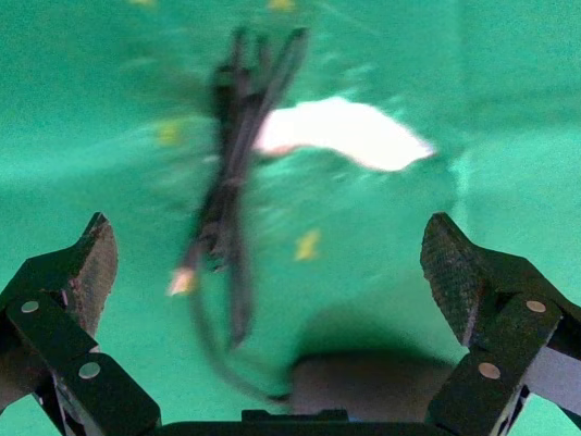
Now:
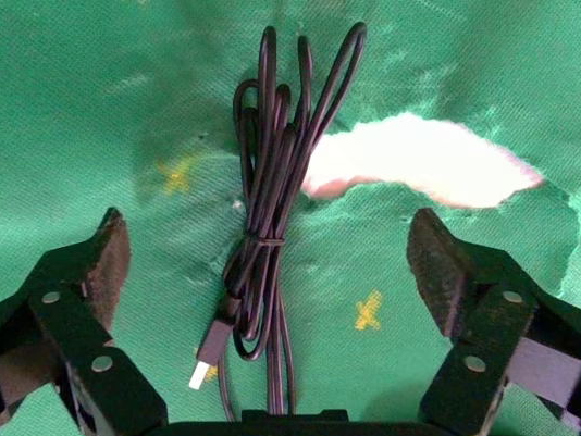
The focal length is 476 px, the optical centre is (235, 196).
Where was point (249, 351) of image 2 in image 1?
[216, 267]
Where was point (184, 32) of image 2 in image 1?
[176, 29]
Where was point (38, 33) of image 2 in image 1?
[68, 22]
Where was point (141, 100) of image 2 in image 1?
[142, 77]
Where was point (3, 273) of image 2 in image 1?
[28, 203]
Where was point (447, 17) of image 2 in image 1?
[365, 31]
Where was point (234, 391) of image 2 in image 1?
[203, 306]
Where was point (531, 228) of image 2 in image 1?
[426, 187]
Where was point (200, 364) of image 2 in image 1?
[178, 281]
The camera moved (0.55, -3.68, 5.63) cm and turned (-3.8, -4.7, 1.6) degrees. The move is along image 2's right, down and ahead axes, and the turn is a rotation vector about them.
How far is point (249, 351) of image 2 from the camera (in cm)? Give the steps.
Match in image 1: (216, 267)
Lens distortion: small
Corrected for the turn = (216, 267) rotated by (3.8, 4.7, -1.6) degrees = (257, 235)
Parallax in y = 235 - 351 = -116 px
Pixels from centre = 235 - 196 = 39 px
Depth = (focal length * move down - pixels from centre * move ahead) / parallax = (476 * (-3.68) - 39 * 5.63) / (-116) = (-1751.68 - 219.57) / (-116) = -1971.25 / (-116) = 17.0 cm
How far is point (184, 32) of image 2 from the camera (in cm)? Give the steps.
Match in image 1: (176, 29)
Lens distortion: small
Corrected for the turn = (176, 29) rotated by (3.8, 4.7, -1.6) degrees = (209, -5)
Parallax in y = -5 - 32 = -37 px
Pixels from centre = -5 - 196 = -201 px
Depth = (focal length * move down - pixels from centre * move ahead) / parallax = (476 * (-3.68) - (-201) * 5.63) / (-37) = (-1751.68 - (-1131.63)) / (-37) = -620.05 / (-37) = 16.8 cm
